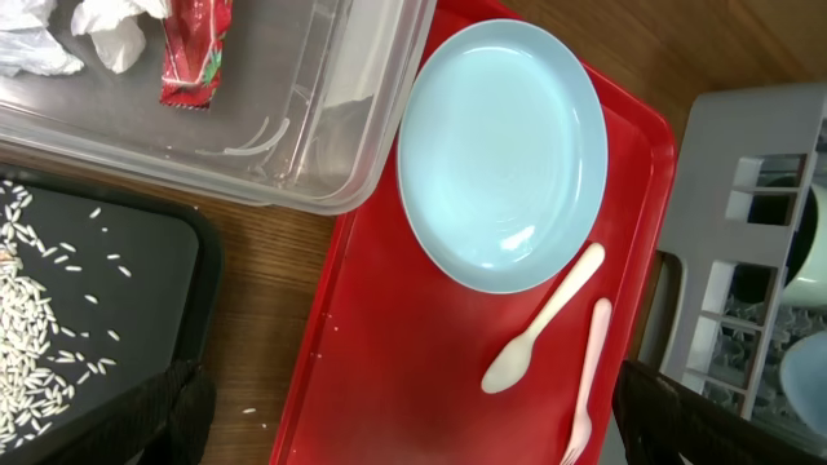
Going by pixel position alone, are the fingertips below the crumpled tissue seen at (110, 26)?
Yes.
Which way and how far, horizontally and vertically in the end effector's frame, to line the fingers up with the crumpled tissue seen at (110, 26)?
Shift 12.9 cm left and 7.4 cm up.
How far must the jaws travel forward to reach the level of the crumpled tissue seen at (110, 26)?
That'd be 12.6 cm.
